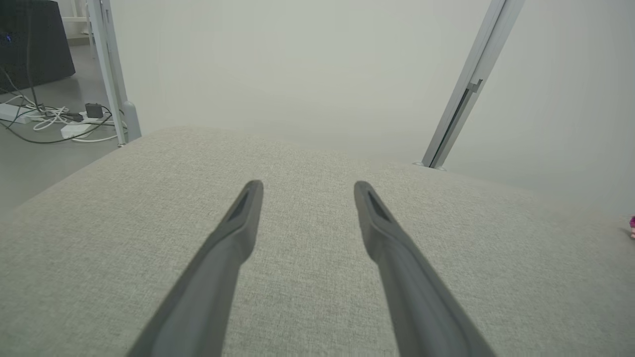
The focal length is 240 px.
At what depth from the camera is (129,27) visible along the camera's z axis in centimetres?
67.9

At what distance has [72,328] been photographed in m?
0.150

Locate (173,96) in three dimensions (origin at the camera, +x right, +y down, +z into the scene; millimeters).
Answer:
(-463, -243, 778)

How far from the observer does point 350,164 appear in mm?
399

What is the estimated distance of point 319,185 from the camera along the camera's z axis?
32.7 cm

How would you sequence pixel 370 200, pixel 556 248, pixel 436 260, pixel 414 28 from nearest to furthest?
pixel 370 200
pixel 436 260
pixel 556 248
pixel 414 28

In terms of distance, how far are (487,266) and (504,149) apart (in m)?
0.599

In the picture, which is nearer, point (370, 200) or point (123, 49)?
point (370, 200)

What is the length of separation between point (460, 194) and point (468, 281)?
175 mm

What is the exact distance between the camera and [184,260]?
8.07 inches

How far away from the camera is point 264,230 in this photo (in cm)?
24.4

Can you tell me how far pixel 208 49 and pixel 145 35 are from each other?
19.8 centimetres

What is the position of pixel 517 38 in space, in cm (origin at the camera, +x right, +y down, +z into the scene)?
(47.8, -31.7, 55.4)

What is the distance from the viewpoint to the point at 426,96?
654 mm

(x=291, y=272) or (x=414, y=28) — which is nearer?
(x=291, y=272)

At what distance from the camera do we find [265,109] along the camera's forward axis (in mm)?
745

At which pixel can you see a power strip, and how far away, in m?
(74,131), 0.987 m

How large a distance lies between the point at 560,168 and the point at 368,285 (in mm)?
830
